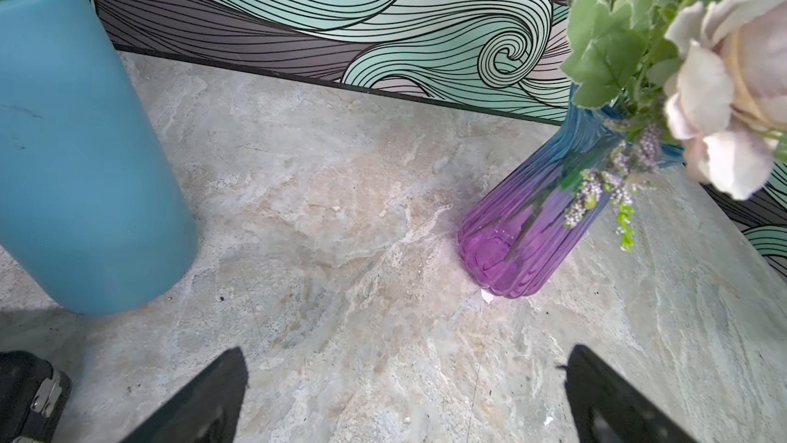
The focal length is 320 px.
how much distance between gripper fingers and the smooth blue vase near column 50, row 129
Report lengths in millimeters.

178 mm from the fingertips.

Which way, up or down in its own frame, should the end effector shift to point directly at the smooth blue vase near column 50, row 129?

It's up in the gripper's frame.

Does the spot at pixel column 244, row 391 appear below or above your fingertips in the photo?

The spot at pixel column 244, row 391 appears below the fingertips in the photo.

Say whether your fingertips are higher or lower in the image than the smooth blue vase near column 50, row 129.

The fingertips are lower in the image.

